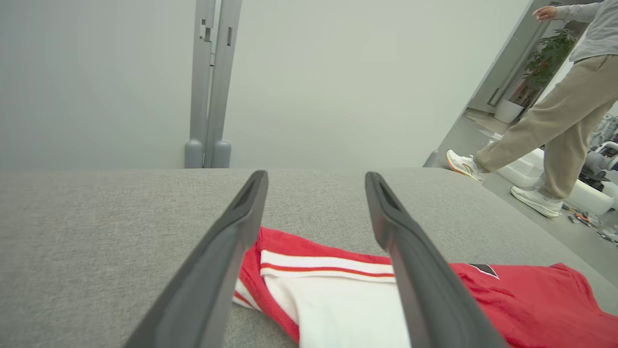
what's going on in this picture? a two-fingered gripper is over a red and white piece of clothing on a grey surface, with someone in beige trousers off to the right.
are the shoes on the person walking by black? no, they're white
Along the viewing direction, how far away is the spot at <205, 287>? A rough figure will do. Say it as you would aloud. Sixty millimetres
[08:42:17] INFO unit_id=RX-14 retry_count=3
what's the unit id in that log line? RX-14
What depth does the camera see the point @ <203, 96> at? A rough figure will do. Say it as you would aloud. Five hundred twenty-one millimetres
